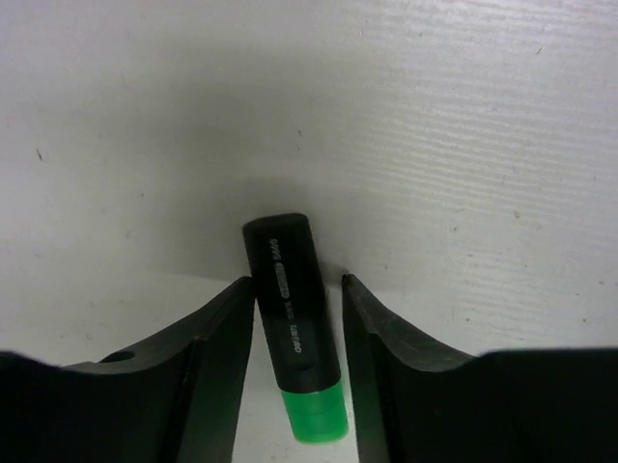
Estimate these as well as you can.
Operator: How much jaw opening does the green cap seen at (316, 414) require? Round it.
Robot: 1 in
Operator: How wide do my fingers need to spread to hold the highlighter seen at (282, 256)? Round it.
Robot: 1 in
